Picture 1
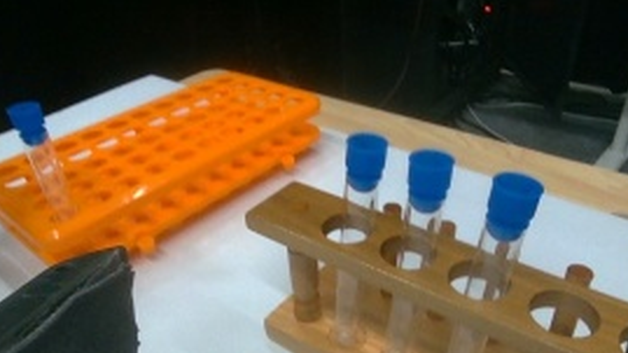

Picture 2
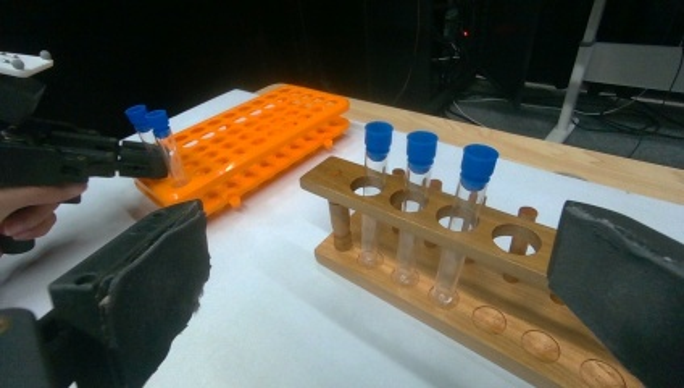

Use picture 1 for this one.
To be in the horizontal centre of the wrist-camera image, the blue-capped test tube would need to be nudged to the left.
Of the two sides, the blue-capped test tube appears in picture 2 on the right.
